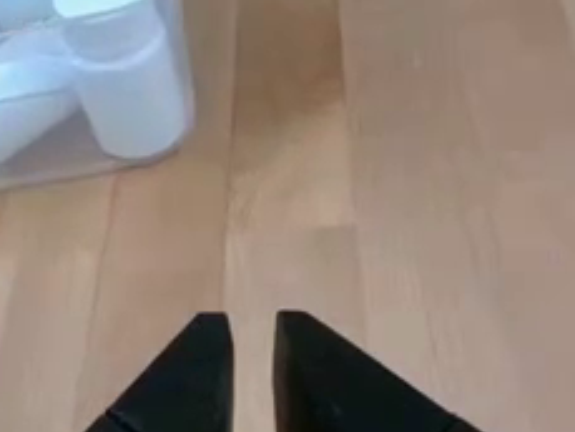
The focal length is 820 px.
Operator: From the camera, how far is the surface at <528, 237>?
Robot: 29.3 cm
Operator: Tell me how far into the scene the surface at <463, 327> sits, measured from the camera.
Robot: 27.2 cm
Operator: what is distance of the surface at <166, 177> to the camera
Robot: 32.7 cm
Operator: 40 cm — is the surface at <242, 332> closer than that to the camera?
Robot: Yes
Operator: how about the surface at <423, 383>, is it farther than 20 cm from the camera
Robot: Yes
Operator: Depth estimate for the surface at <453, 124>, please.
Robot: 33.1 cm
